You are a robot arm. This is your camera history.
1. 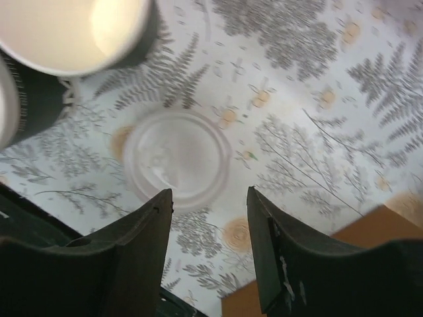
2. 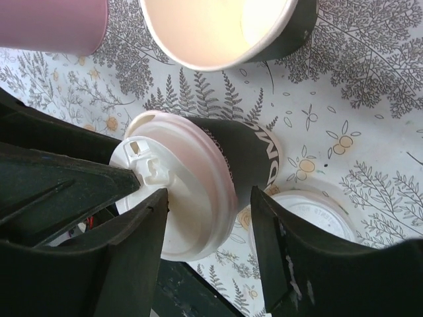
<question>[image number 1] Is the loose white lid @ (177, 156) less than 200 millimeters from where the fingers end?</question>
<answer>yes</answer>
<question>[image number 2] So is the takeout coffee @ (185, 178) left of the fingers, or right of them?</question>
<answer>Hmm, left.</answer>
